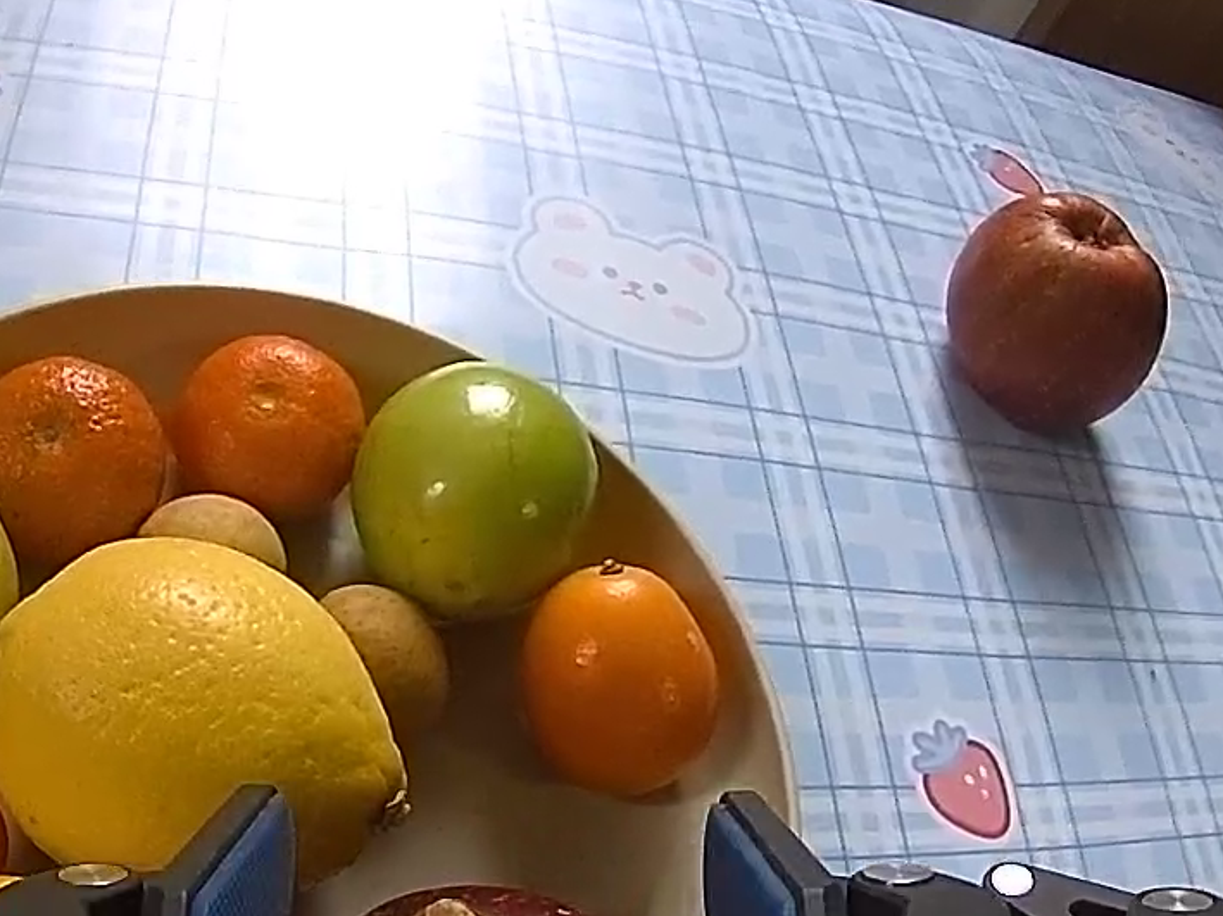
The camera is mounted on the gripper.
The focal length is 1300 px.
Q: If a person has spotted the red apple seen at <1053, 311>, is looking rightward in the picture the right advice for finding the green apple seen at <478, 475>?
A: No.
Q: With x increasing rightward in the image, would sorting the list [the red apple seen at <1053, 311>, the green apple seen at <478, 475>] by ascending x leave it unchanged?
A: No.
